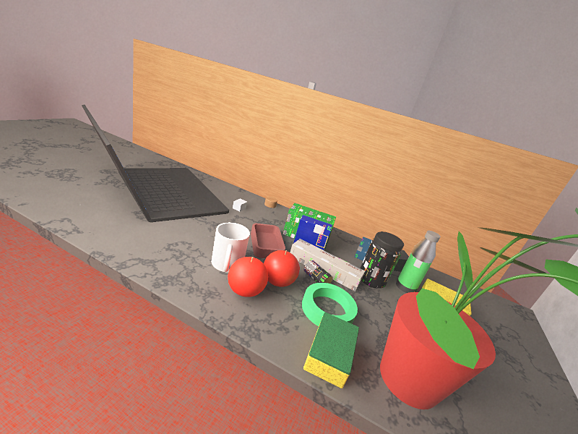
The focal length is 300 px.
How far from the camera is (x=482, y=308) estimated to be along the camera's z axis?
2.411ft

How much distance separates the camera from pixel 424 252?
669mm

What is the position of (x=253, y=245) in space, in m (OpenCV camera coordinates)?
(-0.085, 0.069, 0.718)

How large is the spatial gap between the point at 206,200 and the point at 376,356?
1.983 ft

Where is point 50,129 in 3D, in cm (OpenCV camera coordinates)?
(-88.6, -32.7, 110.3)

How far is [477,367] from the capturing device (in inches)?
15.05

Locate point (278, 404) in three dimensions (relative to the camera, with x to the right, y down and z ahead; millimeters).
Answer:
(-45, 812, 1285)

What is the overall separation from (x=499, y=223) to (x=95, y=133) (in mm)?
1543

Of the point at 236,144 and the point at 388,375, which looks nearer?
the point at 388,375

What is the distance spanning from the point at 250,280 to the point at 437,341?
12.47 inches

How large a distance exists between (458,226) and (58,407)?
1.604 m

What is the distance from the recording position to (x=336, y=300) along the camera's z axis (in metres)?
0.626

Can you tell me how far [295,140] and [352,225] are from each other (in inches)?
16.74

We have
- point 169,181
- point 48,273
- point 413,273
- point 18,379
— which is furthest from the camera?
point 48,273

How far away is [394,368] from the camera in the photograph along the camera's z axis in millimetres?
452

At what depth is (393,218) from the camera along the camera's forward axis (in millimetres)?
1165

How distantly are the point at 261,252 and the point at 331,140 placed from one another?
65.2 cm

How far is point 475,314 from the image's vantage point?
70.6 cm

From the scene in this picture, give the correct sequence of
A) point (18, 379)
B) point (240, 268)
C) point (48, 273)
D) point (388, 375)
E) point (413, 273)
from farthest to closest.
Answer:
point (48, 273) → point (18, 379) → point (413, 273) → point (240, 268) → point (388, 375)

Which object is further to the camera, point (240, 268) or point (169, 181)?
point (169, 181)

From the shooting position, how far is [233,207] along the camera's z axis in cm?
88.6

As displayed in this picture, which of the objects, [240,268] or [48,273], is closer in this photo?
[240,268]

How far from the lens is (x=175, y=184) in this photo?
0.915m
